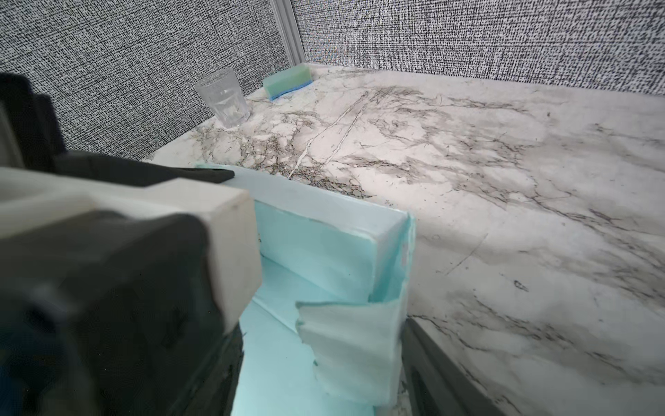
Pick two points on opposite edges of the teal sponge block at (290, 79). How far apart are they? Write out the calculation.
Real size ≈ 11.1 cm
Edges: (265, 90), (309, 71)
Apparent size = √((309 - 265)² + (90 - 71)²) = 48 px
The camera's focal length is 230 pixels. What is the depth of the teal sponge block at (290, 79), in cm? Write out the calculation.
Depth = focal length × real size / apparent size = 230 × 11.1 / 48 = 53.2 cm
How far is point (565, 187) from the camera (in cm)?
20.7
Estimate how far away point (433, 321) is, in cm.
16.8
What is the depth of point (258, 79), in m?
0.702
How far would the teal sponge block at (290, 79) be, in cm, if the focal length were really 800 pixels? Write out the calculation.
Depth = focal length × real size / apparent size = 800 × 11.1 / 48 = 185.0 cm
